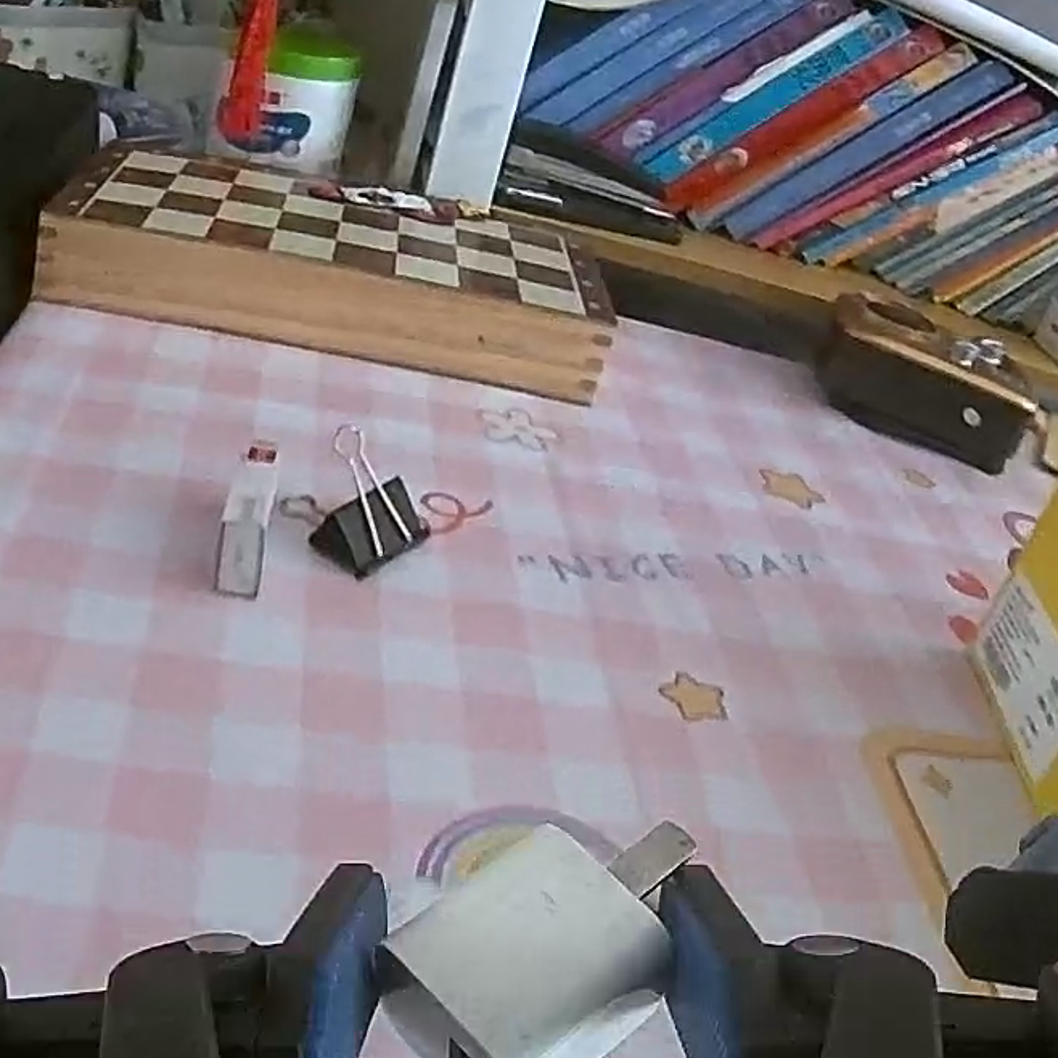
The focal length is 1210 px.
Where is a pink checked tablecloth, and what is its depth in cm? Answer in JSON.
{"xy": [176, 698], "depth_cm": 35.9}
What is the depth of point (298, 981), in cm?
10.6
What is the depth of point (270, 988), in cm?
10.4
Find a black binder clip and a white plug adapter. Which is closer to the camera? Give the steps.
Black binder clip: at (377, 537), depth ~ 43.7 cm
White plug adapter: at (529, 996), depth ~ 13.0 cm
Compare the depths: 13.0 < 43.7
Closer: white plug adapter
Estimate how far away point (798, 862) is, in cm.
37.3
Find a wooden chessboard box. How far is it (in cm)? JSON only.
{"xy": [320, 264], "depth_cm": 55.3}
